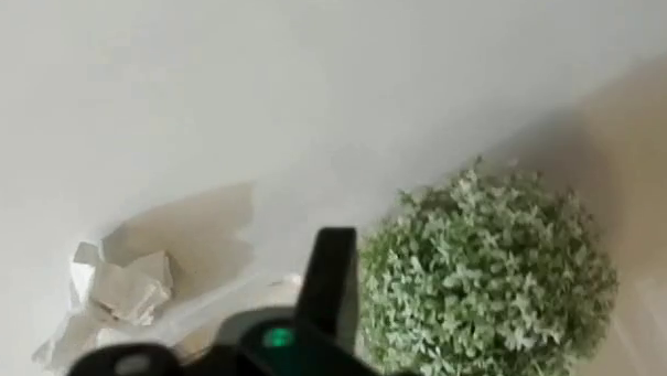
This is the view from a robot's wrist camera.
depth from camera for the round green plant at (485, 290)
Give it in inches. About 13.3 in.
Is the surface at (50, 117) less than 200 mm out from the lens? No.
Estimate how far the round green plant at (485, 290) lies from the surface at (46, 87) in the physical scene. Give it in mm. About 276 mm.
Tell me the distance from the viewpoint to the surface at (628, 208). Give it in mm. About 428 mm.
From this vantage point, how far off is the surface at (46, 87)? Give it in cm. About 46.9 cm.
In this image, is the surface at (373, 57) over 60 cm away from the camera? No.
